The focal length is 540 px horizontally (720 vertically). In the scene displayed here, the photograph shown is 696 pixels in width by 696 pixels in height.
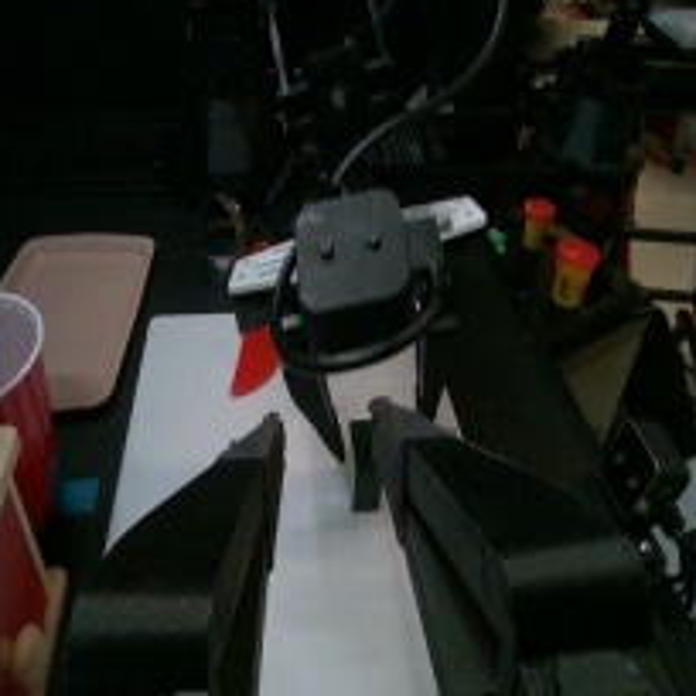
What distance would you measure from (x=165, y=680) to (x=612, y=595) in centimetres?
6.0

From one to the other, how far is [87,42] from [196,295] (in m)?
0.435

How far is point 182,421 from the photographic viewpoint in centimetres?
43.4

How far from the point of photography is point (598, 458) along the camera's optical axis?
1.437ft

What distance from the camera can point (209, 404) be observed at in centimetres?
44.8

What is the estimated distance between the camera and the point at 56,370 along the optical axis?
1.523ft

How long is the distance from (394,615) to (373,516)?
0.060 m

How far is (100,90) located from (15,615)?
69.3 cm

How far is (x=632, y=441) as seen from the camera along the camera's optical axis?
1.298ft

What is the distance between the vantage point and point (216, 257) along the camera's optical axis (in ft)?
1.791

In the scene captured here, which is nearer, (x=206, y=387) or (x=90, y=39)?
(x=206, y=387)

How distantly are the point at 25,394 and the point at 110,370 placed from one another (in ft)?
0.512

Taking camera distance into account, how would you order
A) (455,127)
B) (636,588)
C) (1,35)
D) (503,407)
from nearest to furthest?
(636,588), (503,407), (1,35), (455,127)

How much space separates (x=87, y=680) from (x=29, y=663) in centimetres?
23.8

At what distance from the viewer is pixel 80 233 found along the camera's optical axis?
611 millimetres

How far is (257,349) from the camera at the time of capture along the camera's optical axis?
19.31 inches

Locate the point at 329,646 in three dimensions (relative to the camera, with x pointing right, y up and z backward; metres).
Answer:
(-0.012, -0.137, -0.326)

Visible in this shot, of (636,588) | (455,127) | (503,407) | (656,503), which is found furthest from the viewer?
(455,127)

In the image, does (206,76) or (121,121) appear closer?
(206,76)

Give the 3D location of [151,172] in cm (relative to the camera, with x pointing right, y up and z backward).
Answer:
(-26.3, 17.7, -70.2)

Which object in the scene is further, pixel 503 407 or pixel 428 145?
pixel 428 145

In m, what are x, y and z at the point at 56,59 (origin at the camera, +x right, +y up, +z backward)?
(-0.434, 0.322, -0.765)

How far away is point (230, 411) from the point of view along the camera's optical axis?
44.5 centimetres
